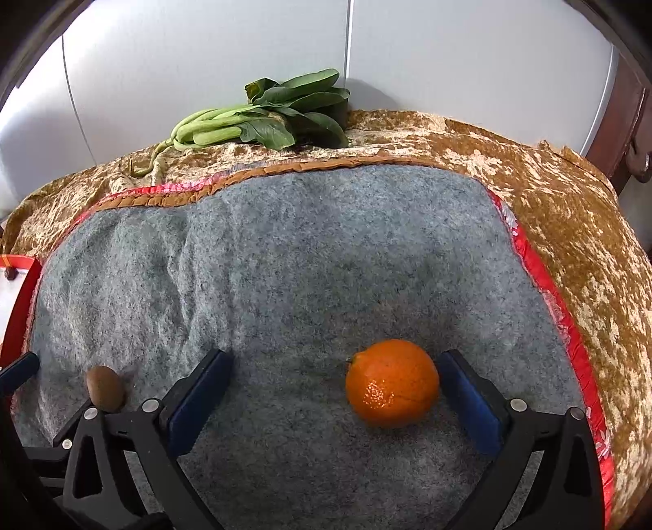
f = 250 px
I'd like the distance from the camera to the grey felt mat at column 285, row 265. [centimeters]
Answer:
11.8 cm.
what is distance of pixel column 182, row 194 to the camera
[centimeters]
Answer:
15.4 cm.
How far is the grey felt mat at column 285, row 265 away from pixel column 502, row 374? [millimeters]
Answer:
116 mm.
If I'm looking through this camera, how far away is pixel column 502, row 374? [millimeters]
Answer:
89 mm.
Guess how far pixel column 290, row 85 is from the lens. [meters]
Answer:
0.192 m.
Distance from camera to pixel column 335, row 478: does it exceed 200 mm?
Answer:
No.
